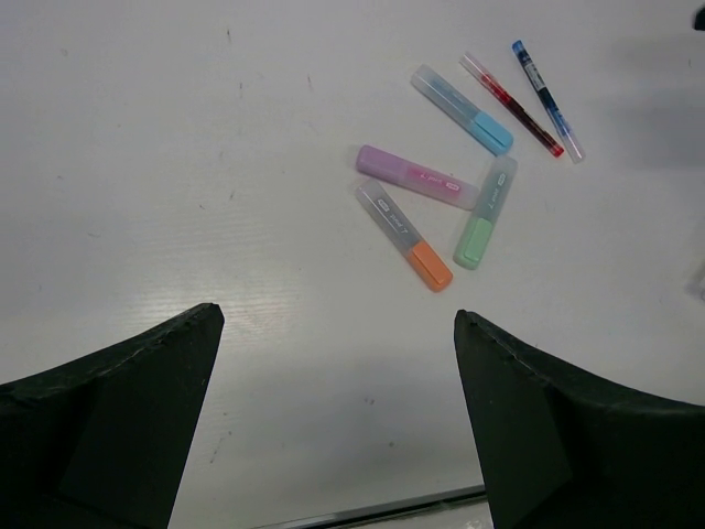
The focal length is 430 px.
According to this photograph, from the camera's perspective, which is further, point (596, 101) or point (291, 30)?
point (596, 101)

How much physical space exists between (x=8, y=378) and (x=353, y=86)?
0.376m

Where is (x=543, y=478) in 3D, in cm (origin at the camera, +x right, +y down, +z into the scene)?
(3.6, 4.0, 8.1)

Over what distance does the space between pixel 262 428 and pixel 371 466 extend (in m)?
0.095

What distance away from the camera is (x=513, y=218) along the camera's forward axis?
0.416m

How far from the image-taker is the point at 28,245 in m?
0.341

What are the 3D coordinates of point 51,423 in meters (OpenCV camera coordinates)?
(-0.048, 0.025, 0.068)

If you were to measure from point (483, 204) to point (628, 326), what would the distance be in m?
0.187

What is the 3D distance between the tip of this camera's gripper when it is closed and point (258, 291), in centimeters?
22.6

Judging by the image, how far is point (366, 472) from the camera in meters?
0.353

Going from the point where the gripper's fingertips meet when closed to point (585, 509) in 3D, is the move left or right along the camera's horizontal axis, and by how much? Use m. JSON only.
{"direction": "right", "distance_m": 0.044}

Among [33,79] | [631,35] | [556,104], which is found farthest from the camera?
[631,35]

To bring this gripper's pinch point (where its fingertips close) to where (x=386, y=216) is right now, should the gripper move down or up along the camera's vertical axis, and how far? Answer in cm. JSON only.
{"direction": "up", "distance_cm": 6.3}

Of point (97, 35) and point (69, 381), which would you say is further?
point (97, 35)

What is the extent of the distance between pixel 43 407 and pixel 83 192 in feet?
1.141

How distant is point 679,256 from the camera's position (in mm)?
439

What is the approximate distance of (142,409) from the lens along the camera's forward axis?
3.81 inches

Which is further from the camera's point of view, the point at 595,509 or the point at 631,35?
the point at 631,35

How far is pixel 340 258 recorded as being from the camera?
1.247 ft

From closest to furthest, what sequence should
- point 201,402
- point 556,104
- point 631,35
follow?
point 201,402 < point 556,104 < point 631,35

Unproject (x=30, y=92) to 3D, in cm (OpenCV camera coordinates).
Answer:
(-27.2, -14.9, 36.2)

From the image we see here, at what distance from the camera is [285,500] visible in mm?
340

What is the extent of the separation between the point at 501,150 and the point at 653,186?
0.178 meters

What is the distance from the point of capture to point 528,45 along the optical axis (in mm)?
454

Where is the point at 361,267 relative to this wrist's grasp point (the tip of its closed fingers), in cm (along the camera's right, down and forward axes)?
(1.4, -1.8, 23.3)

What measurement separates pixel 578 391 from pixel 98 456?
3.52 inches

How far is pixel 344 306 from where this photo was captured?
1.225ft
